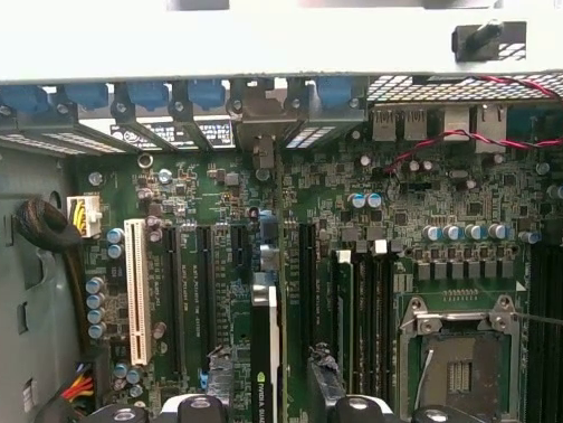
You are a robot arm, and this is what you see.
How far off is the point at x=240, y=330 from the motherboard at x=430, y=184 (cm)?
14.3 cm.
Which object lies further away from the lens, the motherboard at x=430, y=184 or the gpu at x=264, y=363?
The motherboard.
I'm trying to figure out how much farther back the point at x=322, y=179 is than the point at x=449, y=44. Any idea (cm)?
14.9 cm.
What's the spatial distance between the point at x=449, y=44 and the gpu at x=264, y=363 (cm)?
13.9 cm.
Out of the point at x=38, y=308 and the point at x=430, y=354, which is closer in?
The point at x=38, y=308.
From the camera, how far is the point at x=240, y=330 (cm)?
26.8 cm.
